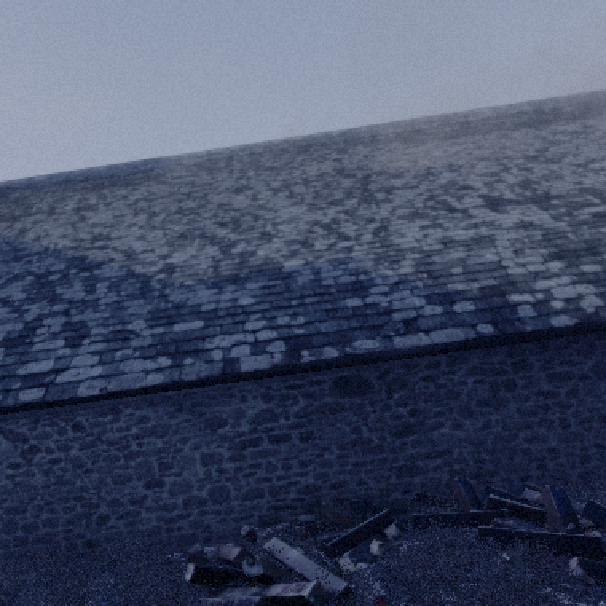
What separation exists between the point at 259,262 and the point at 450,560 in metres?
6.35

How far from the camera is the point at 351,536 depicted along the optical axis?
7128 millimetres

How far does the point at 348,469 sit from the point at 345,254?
421 centimetres

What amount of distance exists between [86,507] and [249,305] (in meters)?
4.37

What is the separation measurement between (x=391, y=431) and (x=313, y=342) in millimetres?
1889

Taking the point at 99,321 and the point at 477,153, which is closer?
the point at 99,321

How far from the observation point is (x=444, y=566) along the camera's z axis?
19.9 ft

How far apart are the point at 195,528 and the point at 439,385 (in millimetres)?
4539

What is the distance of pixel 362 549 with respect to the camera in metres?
7.12

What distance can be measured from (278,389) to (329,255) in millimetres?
3257

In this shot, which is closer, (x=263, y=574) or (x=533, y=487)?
(x=263, y=574)

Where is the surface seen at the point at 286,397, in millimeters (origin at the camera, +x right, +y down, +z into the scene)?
(-291, 1546, 8124)

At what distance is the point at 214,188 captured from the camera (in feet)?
43.3

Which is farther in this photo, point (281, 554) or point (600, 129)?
point (600, 129)

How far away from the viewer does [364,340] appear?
27.2 ft

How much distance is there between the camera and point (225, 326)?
29.0ft

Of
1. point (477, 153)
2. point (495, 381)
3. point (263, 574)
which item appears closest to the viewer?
point (263, 574)

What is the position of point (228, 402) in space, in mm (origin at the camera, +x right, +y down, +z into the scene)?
(-1218, 1627, 8084)

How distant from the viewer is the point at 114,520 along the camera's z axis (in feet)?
25.7

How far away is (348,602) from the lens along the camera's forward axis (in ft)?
17.3

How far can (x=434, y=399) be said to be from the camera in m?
8.20

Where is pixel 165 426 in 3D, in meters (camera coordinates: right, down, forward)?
(-2.26, 2.02, 8.01)

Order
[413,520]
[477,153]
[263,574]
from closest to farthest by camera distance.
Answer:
[263,574], [413,520], [477,153]
